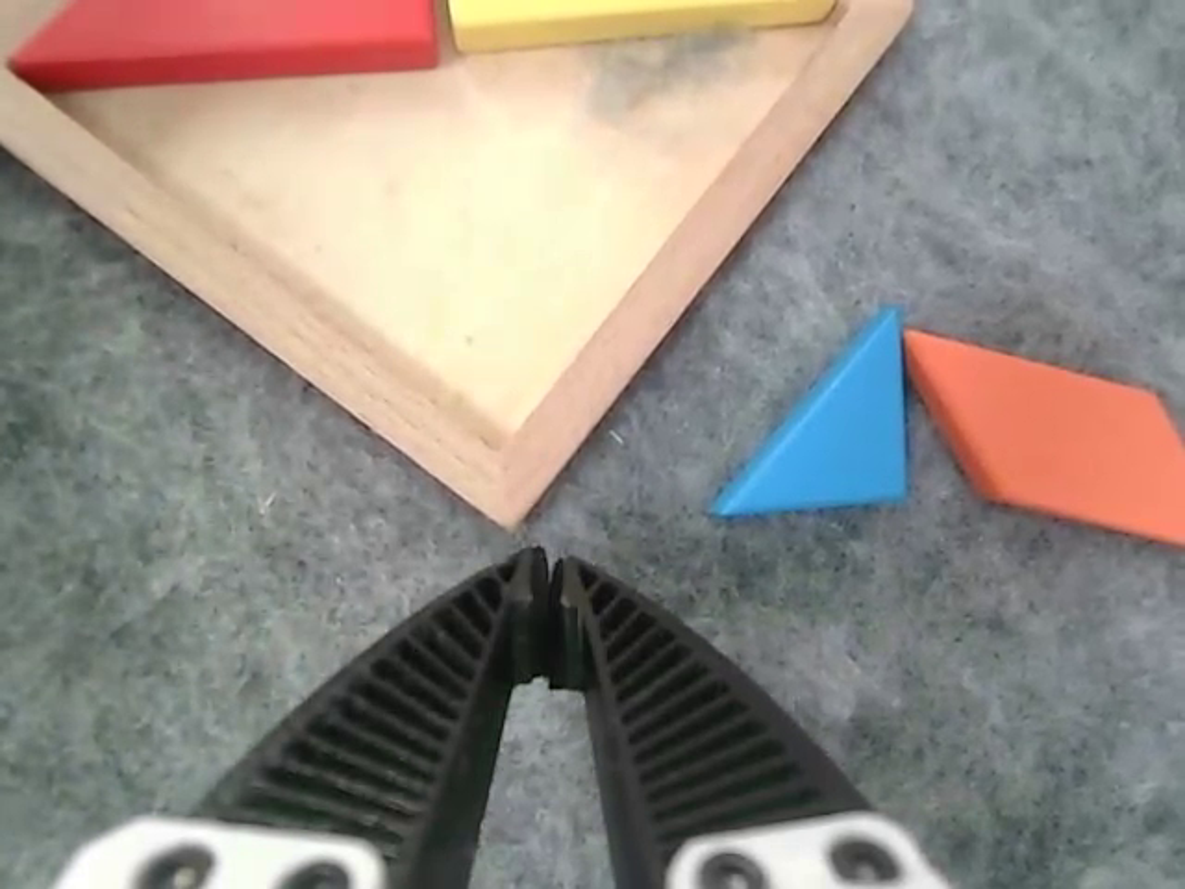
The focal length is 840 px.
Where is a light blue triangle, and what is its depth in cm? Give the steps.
Location: (835, 436)
Opposite edges: (798, 403), (904, 494)
Span in pixels = sqrt((904 - 798)**2 + (494 - 403)**2) = 140 px
True span ~ 2.4 cm
Depth = focal length * true span / span in pixels = 840 * 2.4 / 140 = 14.4 cm
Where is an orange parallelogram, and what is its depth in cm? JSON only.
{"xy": [1047, 436], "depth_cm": 15.0}
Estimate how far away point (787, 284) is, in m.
0.158
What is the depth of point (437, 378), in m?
0.149
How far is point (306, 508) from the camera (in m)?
0.148
